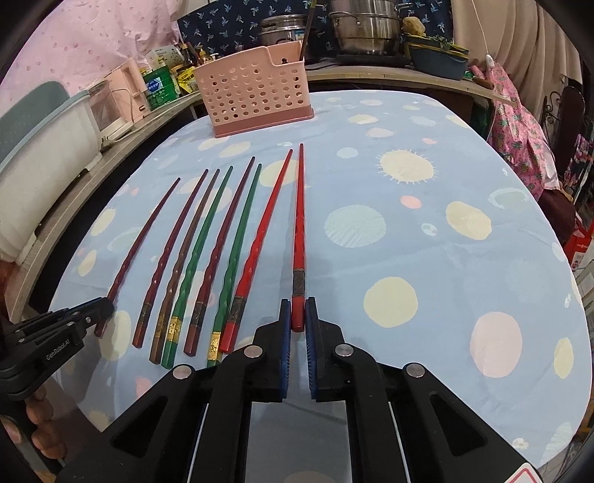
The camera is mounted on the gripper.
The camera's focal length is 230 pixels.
[request] Which is nearer in depth, the bright red chopstick at pixel (298, 230) or the point at (397, 347)?
[reply] the point at (397, 347)
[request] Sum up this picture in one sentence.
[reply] A gripper is handling chopsticks on a spotted tabletop in a cluttered room.
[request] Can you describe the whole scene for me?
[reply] A black gripper reaches over a table with a pale blue, polka-dotted covering, where several coloured chopsticks are laid out. A pink perforated basket stands at the far side of the table. Behind it are a counter with metal pots and other household items, a patterned dark blue cloth and some curtains.
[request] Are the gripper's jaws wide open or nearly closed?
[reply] The jaws are nearly closed.
[request] Checking: how far is the point at (169, 229) from my camera right now (metres)?
[reply] 0.22 m
[request] Estimate depth: the point at (306, 387). [metres]
[reply] 0.11 m
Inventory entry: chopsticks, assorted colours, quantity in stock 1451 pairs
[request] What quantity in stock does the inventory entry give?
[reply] 1451 pairs
